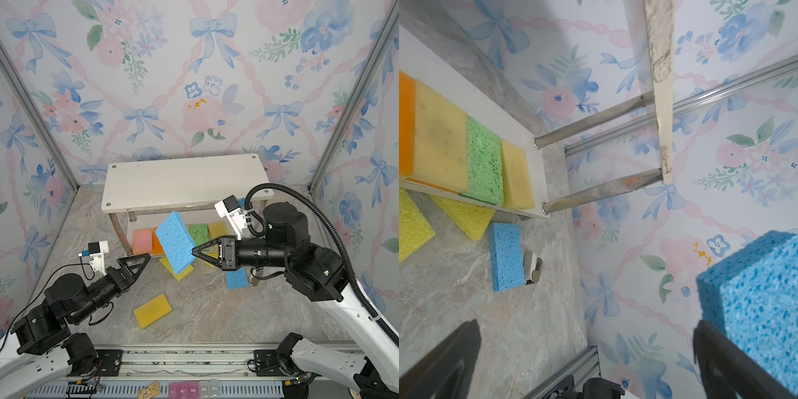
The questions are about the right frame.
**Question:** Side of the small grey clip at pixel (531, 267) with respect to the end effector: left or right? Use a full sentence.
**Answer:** The small grey clip at pixel (531, 267) is positioned to the gripper's left.

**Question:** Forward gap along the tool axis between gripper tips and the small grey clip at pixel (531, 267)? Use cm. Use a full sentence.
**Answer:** For the fingertips to be even with the small grey clip at pixel (531, 267), the arm must advance 32.0 cm.

